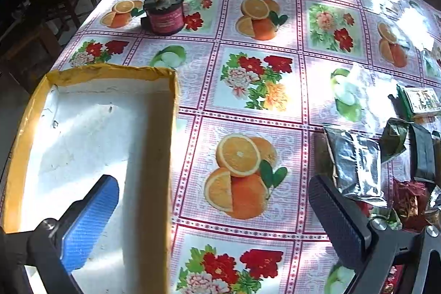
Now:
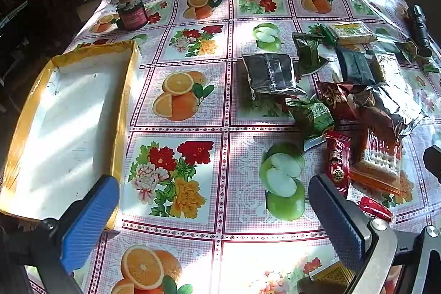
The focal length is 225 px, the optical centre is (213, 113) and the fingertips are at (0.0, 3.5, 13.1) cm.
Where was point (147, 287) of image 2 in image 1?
out of view
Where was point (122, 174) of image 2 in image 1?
[168, 283]
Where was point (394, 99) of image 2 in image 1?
out of view
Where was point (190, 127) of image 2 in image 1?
[256, 230]
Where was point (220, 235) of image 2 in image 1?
out of view
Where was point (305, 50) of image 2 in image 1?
[393, 139]
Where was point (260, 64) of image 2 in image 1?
[348, 153]
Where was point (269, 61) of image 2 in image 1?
[358, 151]
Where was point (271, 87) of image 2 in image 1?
[359, 194]
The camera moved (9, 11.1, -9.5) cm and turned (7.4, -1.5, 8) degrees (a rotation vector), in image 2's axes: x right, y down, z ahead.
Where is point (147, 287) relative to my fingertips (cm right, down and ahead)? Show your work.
Match in image 1: out of view, so can't triangulate
Depth by eye ≈ 15.8 cm
Right of the camera ≈ -6.2 cm
Down from the camera ≈ 16.5 cm
From the fingertips = (right, down, depth) − fingertips = (-6.2, 16.5, 15.8) − (0.0, 3.5, 13.1) = (-6.2, 13.0, 2.7) cm
Would closing now pinch that exact spot? no
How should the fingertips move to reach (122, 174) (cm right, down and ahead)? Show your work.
Match in image 1: (168, 283)
Lens distortion: too large to triangulate
Depth by eye ≈ 22.9 cm
Right of the camera ≈ -10.1 cm
Down from the camera ≈ 6.8 cm
From the fingertips = (right, down, depth) − fingertips = (-10.1, 6.8, 22.9) − (0.0, 3.5, 13.1) = (-10.1, 3.3, 9.8) cm
Would closing now pinch that exact spot? no
